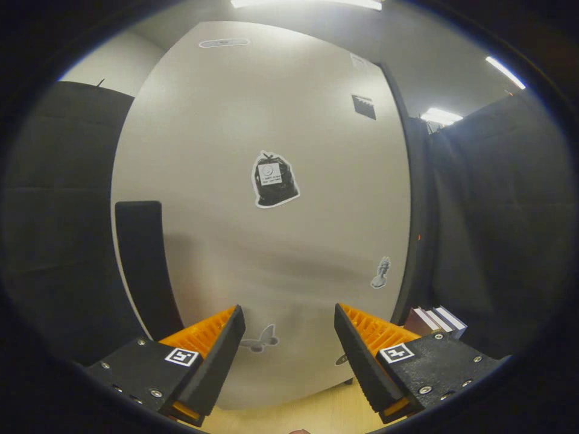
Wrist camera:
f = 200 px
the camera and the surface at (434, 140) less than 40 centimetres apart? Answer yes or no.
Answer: no
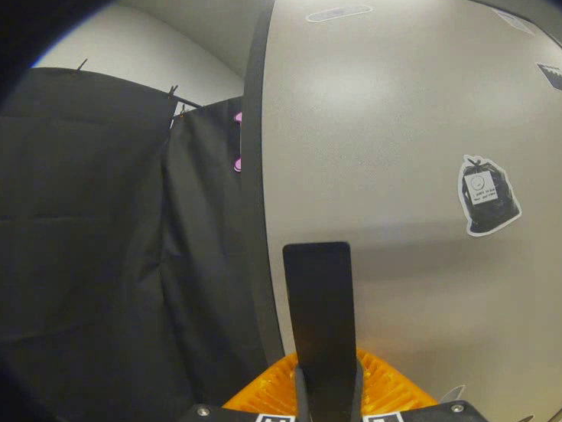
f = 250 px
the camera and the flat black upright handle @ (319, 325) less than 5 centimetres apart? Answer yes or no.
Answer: no
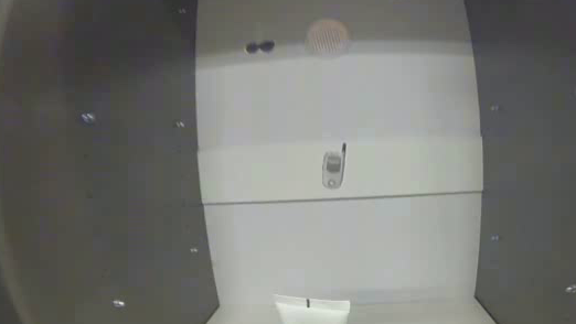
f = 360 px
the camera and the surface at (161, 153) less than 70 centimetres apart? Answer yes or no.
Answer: yes
